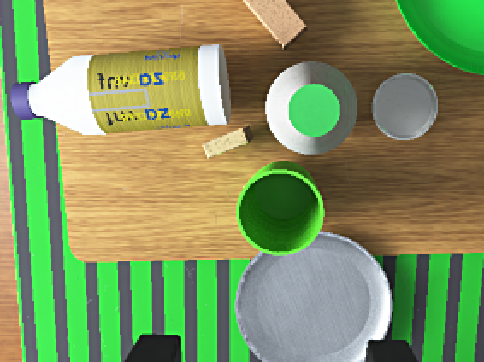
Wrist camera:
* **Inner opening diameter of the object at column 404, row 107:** 5.3 centimeters
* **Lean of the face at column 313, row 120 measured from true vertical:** 90 deg
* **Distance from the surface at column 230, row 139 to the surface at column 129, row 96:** 8.2 centimeters
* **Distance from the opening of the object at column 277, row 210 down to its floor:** 9.6 centimeters
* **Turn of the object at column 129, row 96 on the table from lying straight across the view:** 5 deg
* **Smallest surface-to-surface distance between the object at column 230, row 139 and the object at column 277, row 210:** 2.3 centimeters
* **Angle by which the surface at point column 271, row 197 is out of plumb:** 90 deg
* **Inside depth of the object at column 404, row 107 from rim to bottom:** 0.6 centimeters
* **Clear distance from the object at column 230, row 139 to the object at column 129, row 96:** 0.7 centimeters
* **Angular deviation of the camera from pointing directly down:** 10 deg
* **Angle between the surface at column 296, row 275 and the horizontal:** 0 deg
